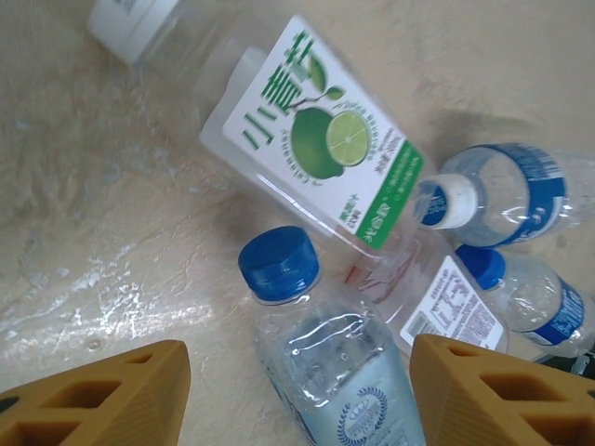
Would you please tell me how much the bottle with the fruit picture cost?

Sorry, the photo can't show its price.

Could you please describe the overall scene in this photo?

Several clear plastic bottles are lying close together on a worn, beige-grey surface. One has a white and green label with pictures of limes, while others have blue labels or blue caps. Two orange-brown gripper fingers reach in from the bottom of the view.

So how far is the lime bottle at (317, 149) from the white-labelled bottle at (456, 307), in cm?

~13.8cm

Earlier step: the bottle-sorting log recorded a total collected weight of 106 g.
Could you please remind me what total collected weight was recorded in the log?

It was 106 g.

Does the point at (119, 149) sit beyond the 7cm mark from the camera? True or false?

True

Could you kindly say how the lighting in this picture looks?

Soft and fairly even, with some glare.

